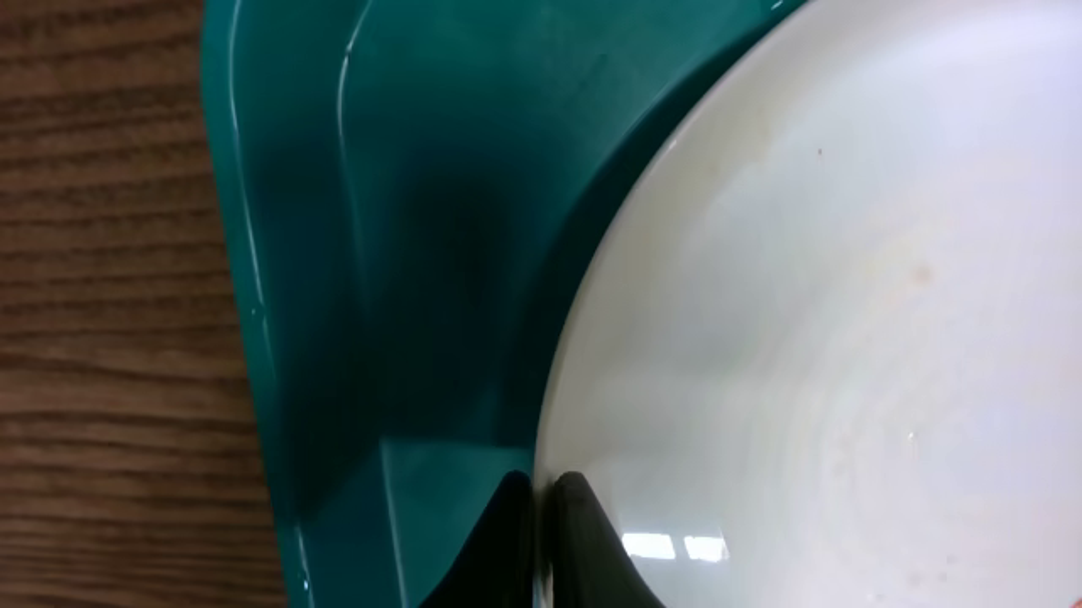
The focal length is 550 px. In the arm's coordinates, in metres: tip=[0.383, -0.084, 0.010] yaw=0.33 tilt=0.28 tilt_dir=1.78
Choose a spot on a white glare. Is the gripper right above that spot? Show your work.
White glare: at (644, 546)
Going straight down, the gripper lands at: (535, 459)
Error right in the image ≈ 0.020 m
Error up in the image ≈ -0.011 m
Image right, in the arm's axes = (cos(yaw), sin(yaw)) = (cos(0.33), sin(0.33)) = (0.946, 0.324)
Image up, in the arm's axes = (-sin(yaw), cos(yaw)) = (-0.324, 0.946)
Move = error right × image right + error up × image up = 0.020 × (0.946, 0.324) + (-0.011) × (-0.324, 0.946) = (0.022, -0.004) m
Goal = tip + move = (0.383, -0.084) + (0.022, -0.004) = (0.405, -0.088) m
Distance to move = √(0.022² + (-0.004)²) = 0.022 m
Lined up (within 0.02 m)? 0.022 ≥ 0.02, so no
